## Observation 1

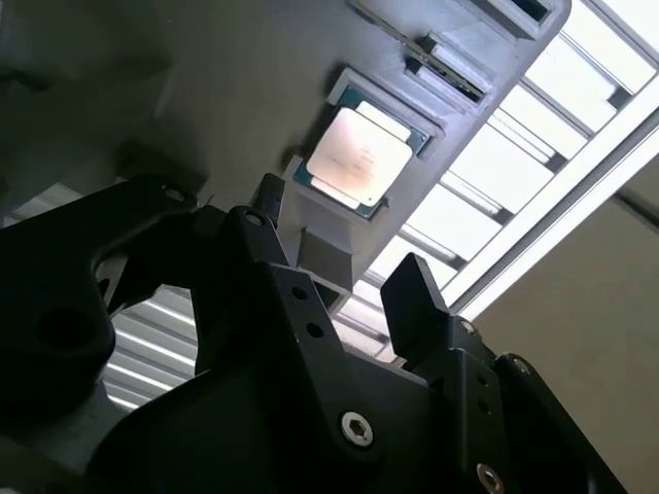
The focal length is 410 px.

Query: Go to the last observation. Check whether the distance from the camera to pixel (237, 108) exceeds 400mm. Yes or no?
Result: No
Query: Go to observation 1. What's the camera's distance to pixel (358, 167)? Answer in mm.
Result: 202mm
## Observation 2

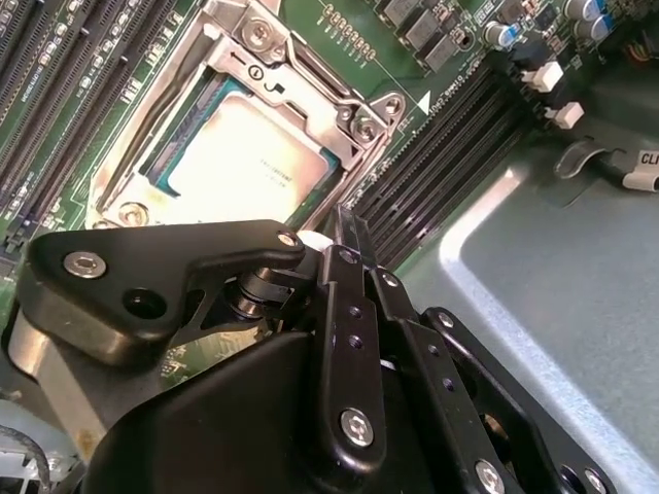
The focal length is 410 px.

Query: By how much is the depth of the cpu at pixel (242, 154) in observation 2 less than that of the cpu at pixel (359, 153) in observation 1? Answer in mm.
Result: 68mm
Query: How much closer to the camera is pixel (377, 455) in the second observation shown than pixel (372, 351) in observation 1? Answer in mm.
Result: 241mm
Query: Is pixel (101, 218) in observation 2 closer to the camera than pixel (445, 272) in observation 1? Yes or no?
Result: Yes
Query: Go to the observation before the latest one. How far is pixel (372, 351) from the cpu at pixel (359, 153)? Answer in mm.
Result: 162mm
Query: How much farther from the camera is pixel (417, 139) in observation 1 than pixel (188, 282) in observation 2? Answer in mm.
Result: 116mm
